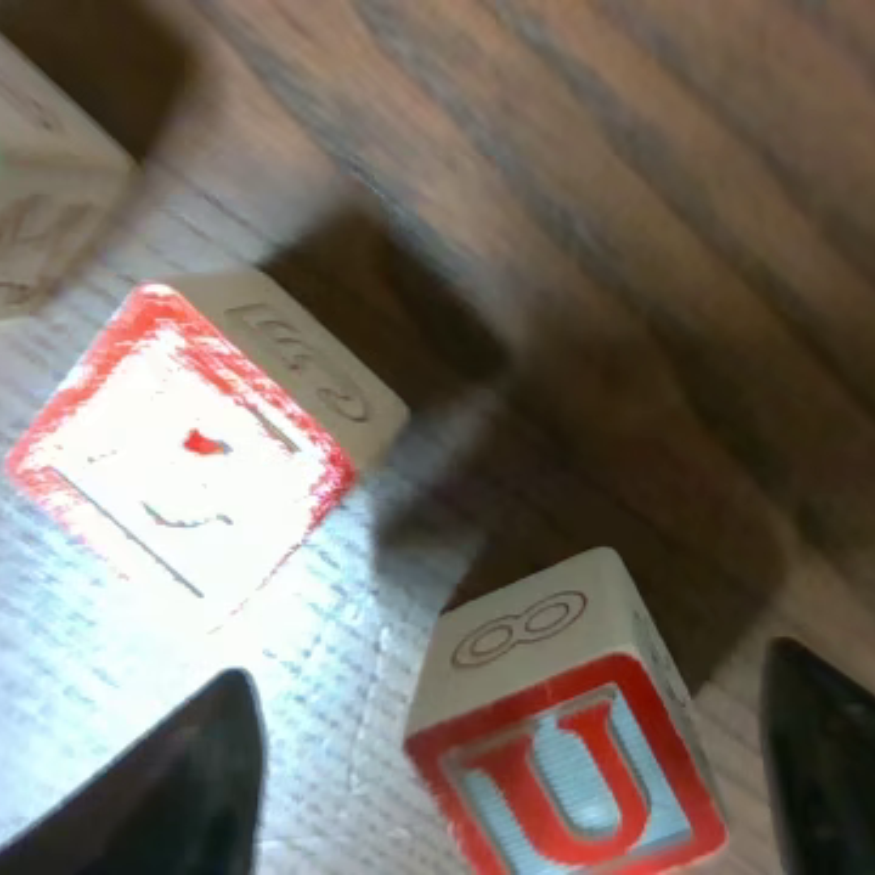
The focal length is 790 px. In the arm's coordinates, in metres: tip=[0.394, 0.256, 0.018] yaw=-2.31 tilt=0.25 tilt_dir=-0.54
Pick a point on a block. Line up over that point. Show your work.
Block: at (552, 749)
Going straight down, the gripper lands at: (486, 723)
Error right in the picture ≈ 0.009 m
Error up in the picture ≈ 0.001 m
Picture right, in the arm's axes = (cos(yaw), sin(yaw)) = (cos(-2.31), sin(-2.31)) = (-0.674, -0.739)
Picture up, in the arm's axes = (-sin(yaw), cos(yaw)) = (0.739, -0.674)
Move = error right · picture right + error up · picture up = 0.009 · (-0.674, -0.739) + 0.001 · (0.739, -0.674) = (-0.005, -0.007) m
Goal = tip + move = (0.394, 0.256) + (-0.005, -0.007) = (0.389, 0.249) m
Distance to move = √((-0.005)² + (-0.007)²) = 0.009 m
Lined up before the move (within 0.02 m)? 0.009 < 0.02, so yes
